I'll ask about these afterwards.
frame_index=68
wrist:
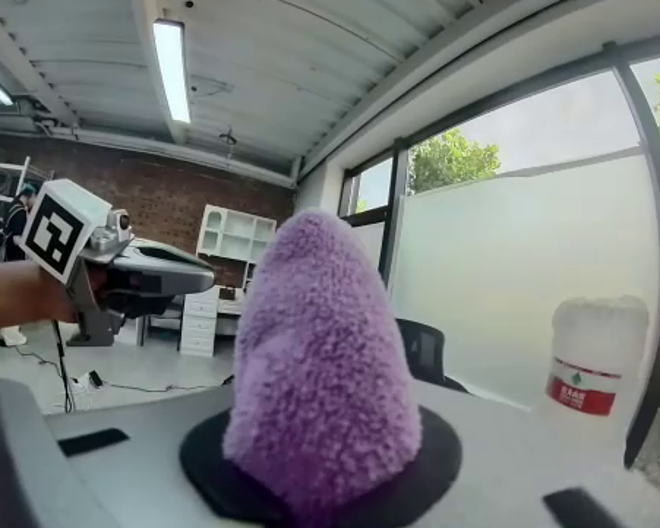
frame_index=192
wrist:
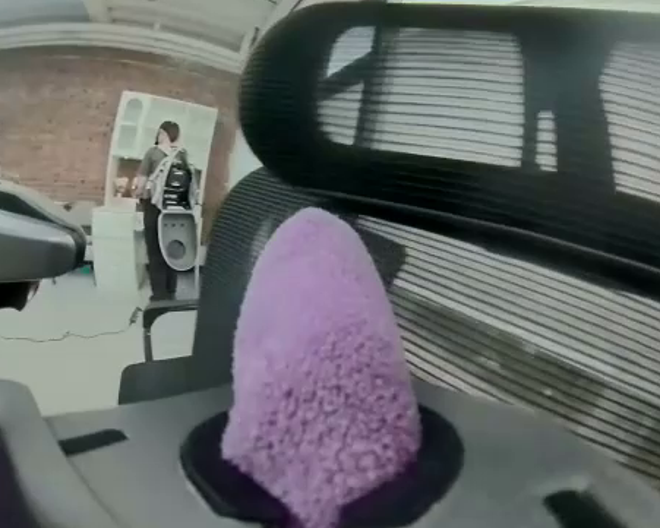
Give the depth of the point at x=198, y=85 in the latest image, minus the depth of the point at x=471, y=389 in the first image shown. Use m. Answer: 0.86 m.
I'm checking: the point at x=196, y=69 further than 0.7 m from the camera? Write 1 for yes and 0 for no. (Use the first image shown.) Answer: 1
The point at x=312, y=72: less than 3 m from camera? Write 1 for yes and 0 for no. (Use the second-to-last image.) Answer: 1
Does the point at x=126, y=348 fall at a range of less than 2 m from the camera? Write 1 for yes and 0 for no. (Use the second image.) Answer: 1
